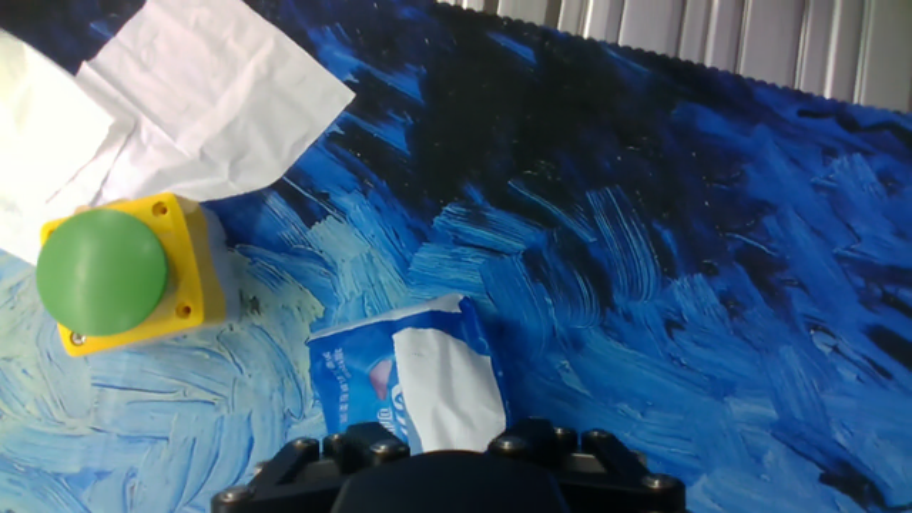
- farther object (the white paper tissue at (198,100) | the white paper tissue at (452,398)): the white paper tissue at (198,100)
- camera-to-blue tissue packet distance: 323 mm
